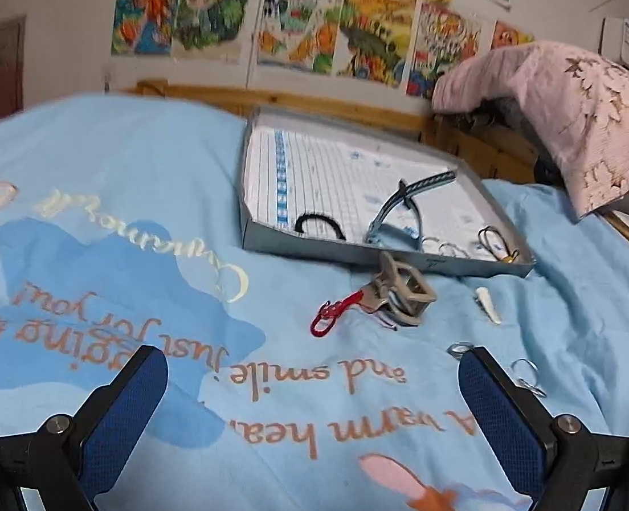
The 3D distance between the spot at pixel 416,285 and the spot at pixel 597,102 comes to 0.576 meters.
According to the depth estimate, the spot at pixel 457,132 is 1.072 meters from the camera.
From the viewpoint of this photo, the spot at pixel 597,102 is 0.459 meters away.
